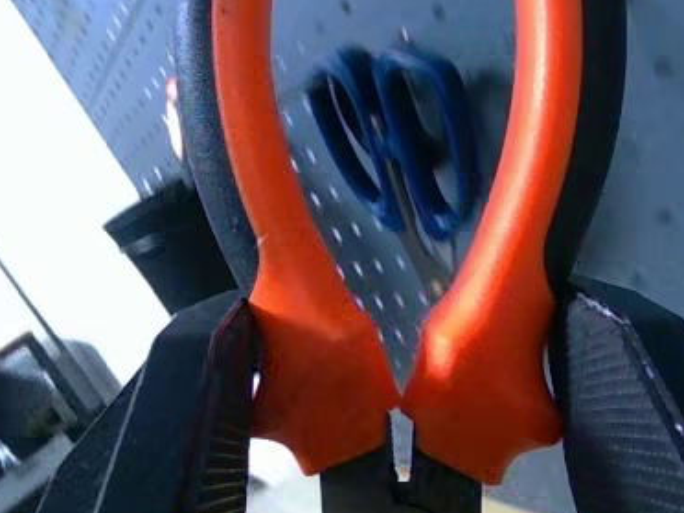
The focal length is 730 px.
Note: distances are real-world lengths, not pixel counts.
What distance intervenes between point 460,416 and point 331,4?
25.7 centimetres

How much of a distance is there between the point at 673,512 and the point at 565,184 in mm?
38

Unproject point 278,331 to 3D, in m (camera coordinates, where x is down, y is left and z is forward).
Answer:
(0.009, 0.008, 0.090)

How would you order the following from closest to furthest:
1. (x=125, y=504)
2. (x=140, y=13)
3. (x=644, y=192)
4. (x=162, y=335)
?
(x=125, y=504), (x=162, y=335), (x=644, y=192), (x=140, y=13)

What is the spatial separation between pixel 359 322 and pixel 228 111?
30 mm

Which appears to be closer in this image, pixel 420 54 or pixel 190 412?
pixel 190 412

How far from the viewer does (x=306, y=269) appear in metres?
0.09

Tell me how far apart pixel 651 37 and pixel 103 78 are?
472 mm

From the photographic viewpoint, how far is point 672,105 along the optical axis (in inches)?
8.55

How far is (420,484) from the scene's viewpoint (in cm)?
9.3

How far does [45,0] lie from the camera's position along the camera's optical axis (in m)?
0.58

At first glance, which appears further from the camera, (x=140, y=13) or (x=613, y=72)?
(x=140, y=13)

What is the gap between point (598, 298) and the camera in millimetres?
83

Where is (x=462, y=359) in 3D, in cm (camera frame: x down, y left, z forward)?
(1.3, -1.5, 8.9)

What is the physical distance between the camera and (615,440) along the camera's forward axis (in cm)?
7.6

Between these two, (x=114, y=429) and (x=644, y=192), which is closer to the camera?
(x=114, y=429)

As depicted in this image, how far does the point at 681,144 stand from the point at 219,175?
181 millimetres

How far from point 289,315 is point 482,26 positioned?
0.646ft

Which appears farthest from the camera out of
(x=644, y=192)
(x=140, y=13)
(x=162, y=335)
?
(x=140, y=13)

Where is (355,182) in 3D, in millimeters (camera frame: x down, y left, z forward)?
(-31, -6, 309)

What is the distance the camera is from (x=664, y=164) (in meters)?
0.23

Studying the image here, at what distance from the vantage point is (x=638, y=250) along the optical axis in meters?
0.26

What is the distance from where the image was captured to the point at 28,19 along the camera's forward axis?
0.64m
